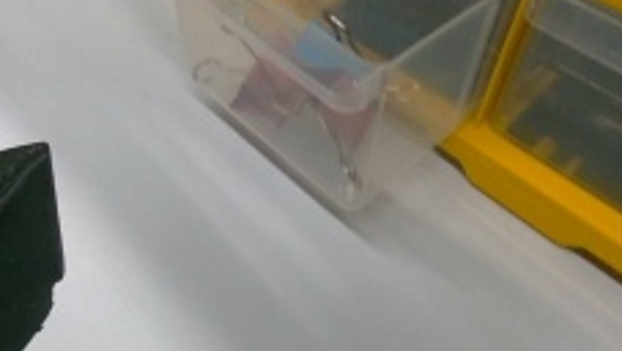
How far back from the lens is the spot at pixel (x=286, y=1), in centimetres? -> around 30.4 cm
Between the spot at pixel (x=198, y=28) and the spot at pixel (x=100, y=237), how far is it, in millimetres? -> around 99 mm
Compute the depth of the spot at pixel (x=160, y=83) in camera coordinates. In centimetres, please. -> around 31.7 cm
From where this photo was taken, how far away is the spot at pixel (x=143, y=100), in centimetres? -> around 30.8 cm
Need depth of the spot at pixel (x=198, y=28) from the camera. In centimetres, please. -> around 25.3 cm
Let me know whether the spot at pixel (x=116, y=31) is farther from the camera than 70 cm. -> no
